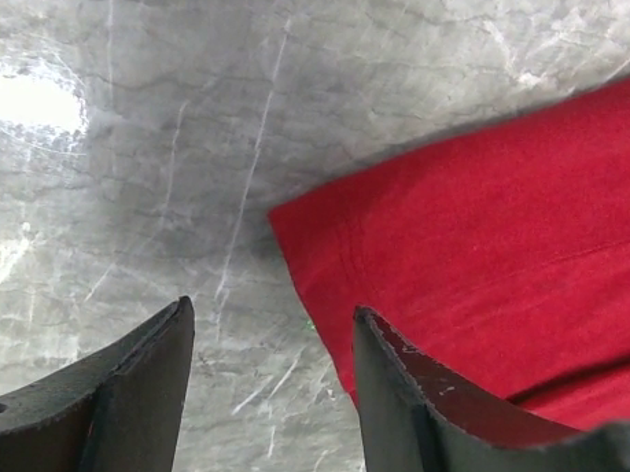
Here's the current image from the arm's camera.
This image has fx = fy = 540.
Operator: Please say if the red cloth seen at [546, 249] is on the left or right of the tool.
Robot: Right, as far as I can tell.
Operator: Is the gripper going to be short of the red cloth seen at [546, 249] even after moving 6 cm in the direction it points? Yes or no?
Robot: no
